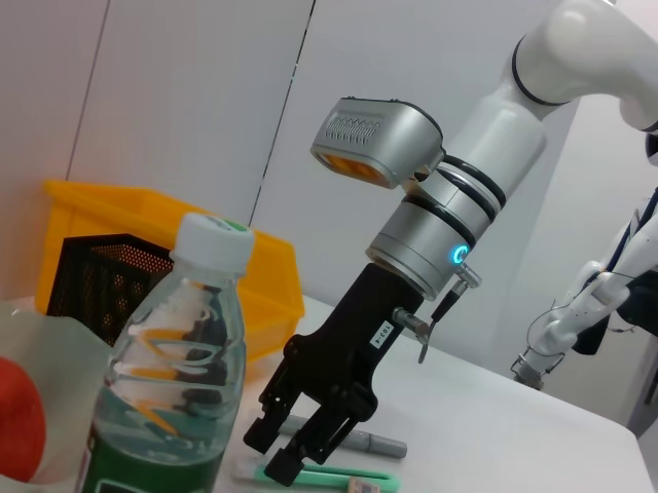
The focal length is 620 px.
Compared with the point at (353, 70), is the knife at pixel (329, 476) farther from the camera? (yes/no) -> no
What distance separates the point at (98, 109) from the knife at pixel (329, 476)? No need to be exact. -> 398mm
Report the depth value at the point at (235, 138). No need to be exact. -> 842mm
